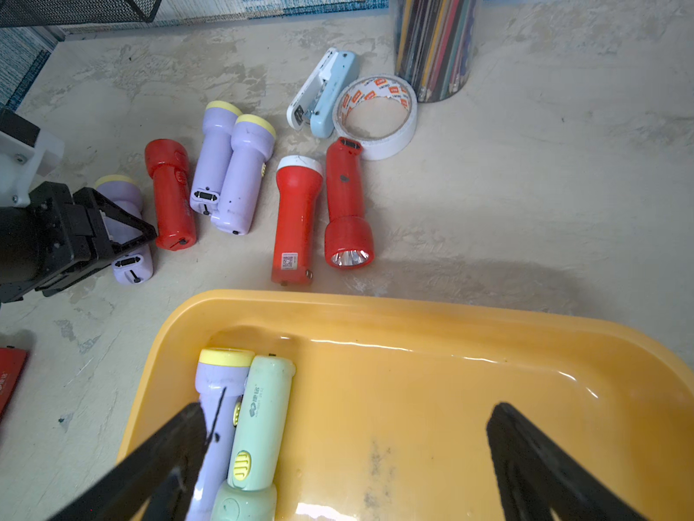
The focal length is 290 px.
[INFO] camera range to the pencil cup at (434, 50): 0.279 m
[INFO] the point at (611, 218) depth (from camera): 0.254 m
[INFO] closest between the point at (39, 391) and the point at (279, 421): The point at (279, 421)
